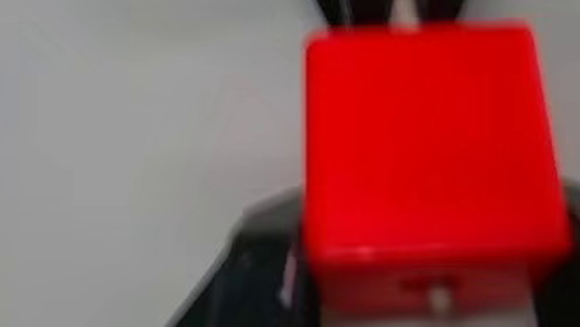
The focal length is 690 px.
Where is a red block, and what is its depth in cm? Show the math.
Position in the image: (435, 206)
Endpoints: (307, 175), (556, 163)
Apparent span = √((556 − 307)² + (175 − 163)²) = 249 px
Actual span ≈ 2.7 cm
Depth = focal length × actual span / apparent span = 690 × 2.7 / 249 = 7.5 cm
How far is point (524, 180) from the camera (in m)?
0.074
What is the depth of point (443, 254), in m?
0.071
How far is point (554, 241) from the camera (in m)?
0.071
